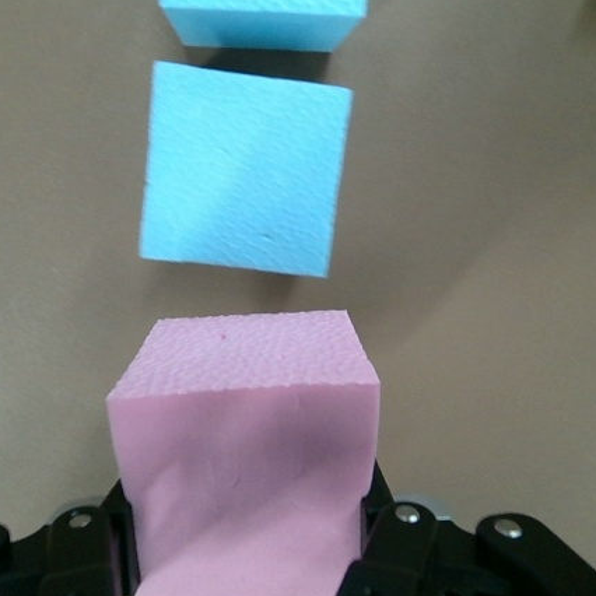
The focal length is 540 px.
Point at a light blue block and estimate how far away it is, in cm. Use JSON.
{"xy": [246, 149], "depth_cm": 16.3}
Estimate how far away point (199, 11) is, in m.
0.159
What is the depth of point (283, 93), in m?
0.160
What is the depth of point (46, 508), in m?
0.246
